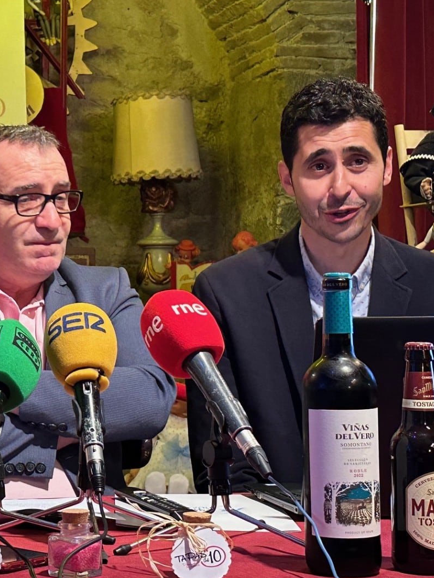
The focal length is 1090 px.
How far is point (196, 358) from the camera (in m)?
1.184
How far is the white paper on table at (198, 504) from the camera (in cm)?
146.5
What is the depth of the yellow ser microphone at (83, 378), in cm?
117.5
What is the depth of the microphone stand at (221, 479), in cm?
117.0
